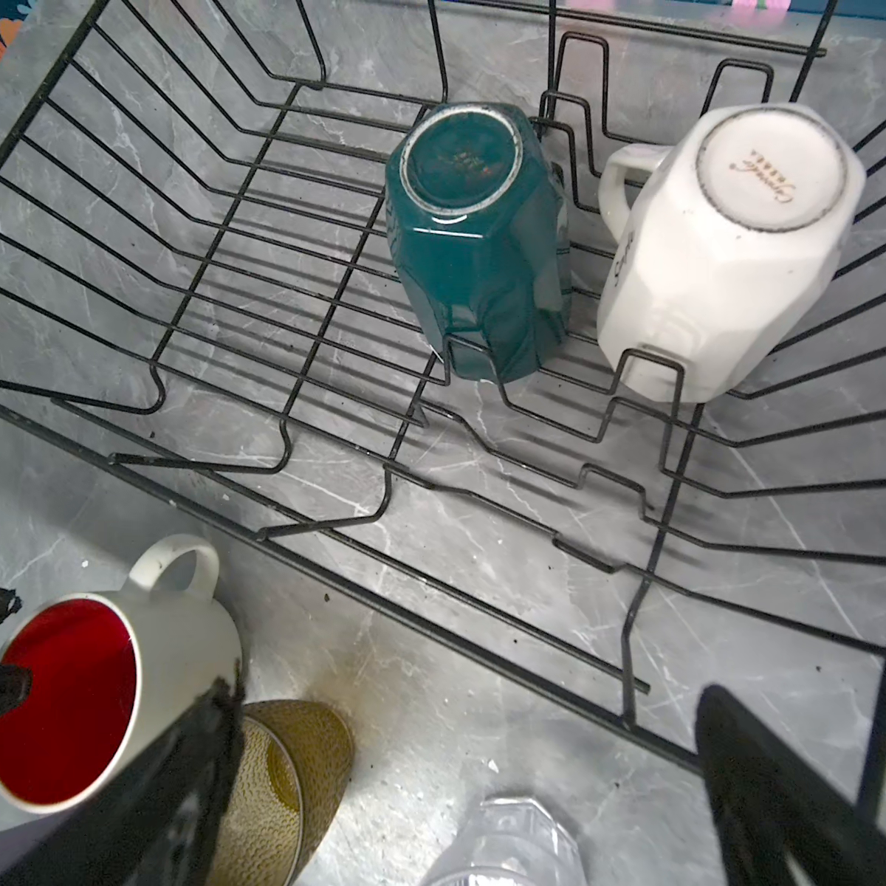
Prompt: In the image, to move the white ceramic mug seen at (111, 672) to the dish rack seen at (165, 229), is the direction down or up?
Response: up

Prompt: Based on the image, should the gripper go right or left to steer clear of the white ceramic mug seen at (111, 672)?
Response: right

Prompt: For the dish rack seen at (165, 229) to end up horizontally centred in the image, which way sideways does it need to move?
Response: right

